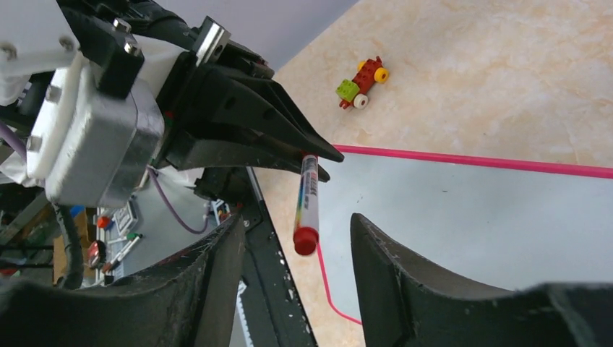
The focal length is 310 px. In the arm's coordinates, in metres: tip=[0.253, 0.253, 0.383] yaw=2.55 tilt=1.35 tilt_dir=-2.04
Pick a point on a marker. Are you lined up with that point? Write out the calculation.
Marker: at (307, 210)
Going straight down, the gripper lands at: (431, 289)
Offset right in the image ≈ 0.009 m (measured in the arm's xy plane; from this camera angle, the point appears left of the landing spot)
Offset up in the image ≈ 0.000 m
Image right, in the arm's axes = (cos(yaw), sin(yaw)) = (cos(2.55), sin(2.55)) = (-0.830, 0.558)
Image up, in the arm's axes = (-sin(yaw), cos(yaw)) = (-0.558, -0.830)
Move = offset right × image right + offset up × image up = 0.009 × (-0.830, 0.558) + 0.000 × (-0.558, -0.830) = (-0.007, 0.005) m
Target = tip + move = (0.253, 0.253) + (-0.007, 0.005) = (0.246, 0.258) m
Distance to move = √((-0.007)² + 0.005²) = 0.009 m
Lined up (within 0.02 m)? 0.009 < 0.02, so yes
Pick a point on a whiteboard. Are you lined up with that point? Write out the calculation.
Whiteboard: at (509, 225)
Going straight down, the gripper lands at: (431, 289)
Offset right in the image ≈ 0.099 m
Offset up in the image ≈ 0.027 m
Image right, in the arm's axes = (cos(yaw), sin(yaw)) = (cos(2.55), sin(2.55)) = (-0.830, 0.558)
Image up, in the arm's axes = (-sin(yaw), cos(yaw)) = (-0.558, -0.830)
Move = offset right × image right + offset up × image up = 0.099 × (-0.830, 0.558) + 0.027 × (-0.558, -0.830) = (-0.097, 0.033) m
Target = tip + move = (0.253, 0.253) + (-0.097, 0.033) = (0.156, 0.286) m
Distance to move = √((-0.097)² + 0.033²) = 0.102 m
Lined up (within 0.02 m)? 0.102 ≥ 0.02, so no
